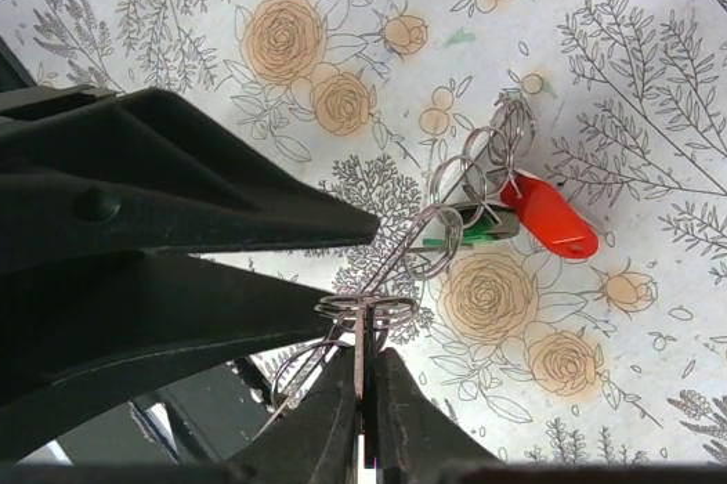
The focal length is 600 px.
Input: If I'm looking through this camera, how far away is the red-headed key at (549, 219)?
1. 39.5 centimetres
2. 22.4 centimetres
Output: 2
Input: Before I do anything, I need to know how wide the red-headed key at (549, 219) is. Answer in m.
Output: 0.017 metres
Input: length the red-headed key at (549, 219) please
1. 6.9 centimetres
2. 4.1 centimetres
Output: 2
